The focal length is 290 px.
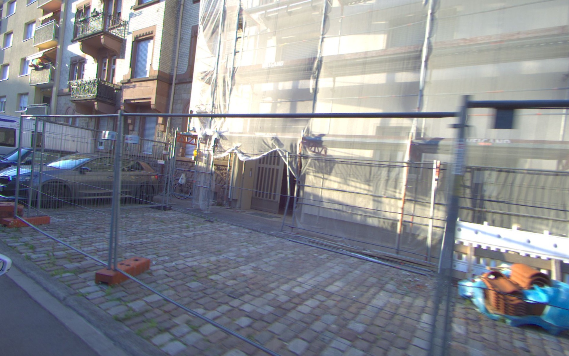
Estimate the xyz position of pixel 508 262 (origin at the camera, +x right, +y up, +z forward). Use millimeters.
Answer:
(3702, -1218, 4859)

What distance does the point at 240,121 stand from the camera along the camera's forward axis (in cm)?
1076

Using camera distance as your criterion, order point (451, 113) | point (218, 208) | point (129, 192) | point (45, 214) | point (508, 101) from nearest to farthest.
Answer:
point (508, 101) < point (451, 113) < point (45, 214) < point (129, 192) < point (218, 208)

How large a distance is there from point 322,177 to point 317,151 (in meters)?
0.80

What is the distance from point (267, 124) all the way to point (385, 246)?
228 inches

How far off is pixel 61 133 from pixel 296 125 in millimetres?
9873

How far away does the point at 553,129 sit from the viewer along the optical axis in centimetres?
620

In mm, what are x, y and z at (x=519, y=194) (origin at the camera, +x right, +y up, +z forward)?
(5286, -185, 6598)

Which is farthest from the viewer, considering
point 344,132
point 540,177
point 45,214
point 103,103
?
point 103,103

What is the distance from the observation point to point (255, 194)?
37.3 feet

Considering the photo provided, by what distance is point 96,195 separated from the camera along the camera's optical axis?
827 cm

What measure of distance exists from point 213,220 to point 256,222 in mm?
1192

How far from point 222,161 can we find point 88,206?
4.60 m

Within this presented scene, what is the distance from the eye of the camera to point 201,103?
9983 mm

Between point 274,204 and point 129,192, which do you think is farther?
point 274,204

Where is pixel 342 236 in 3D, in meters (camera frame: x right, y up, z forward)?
(1.31, -1.12, 6.74)

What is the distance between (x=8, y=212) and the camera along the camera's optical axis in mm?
5536

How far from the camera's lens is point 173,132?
13.2 metres

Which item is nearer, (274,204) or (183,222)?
(183,222)

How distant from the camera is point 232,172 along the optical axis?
36.1ft

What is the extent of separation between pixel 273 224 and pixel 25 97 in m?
26.6

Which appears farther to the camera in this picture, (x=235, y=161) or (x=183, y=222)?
(x=235, y=161)

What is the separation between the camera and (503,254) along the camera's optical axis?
16.1 feet
